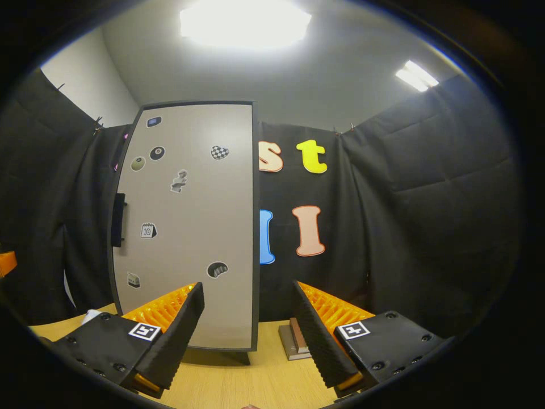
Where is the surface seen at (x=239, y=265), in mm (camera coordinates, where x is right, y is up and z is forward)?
(-71, -156, 380)

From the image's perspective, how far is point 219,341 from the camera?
32.8 centimetres

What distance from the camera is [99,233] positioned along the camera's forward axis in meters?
0.625

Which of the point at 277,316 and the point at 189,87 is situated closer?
the point at 277,316

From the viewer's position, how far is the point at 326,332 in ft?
0.230

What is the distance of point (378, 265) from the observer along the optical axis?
2.318 ft

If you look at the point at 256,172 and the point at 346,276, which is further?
the point at 346,276

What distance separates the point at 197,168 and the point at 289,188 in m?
0.739

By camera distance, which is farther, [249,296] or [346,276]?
[346,276]

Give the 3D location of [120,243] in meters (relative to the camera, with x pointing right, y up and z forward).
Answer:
(-0.375, -0.112, 0.320)

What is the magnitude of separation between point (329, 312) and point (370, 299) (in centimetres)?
87.0

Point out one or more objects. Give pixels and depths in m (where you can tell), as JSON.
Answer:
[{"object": "cabinet", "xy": [191, 227], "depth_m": 0.375}, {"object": "table", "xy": [234, 386]}]

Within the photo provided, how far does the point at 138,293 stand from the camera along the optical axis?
1.033ft

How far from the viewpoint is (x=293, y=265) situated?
1.021 meters

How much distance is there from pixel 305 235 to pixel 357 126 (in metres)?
0.850

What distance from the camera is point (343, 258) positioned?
88.2 cm

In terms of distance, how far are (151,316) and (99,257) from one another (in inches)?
40.50

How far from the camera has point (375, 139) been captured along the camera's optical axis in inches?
33.23
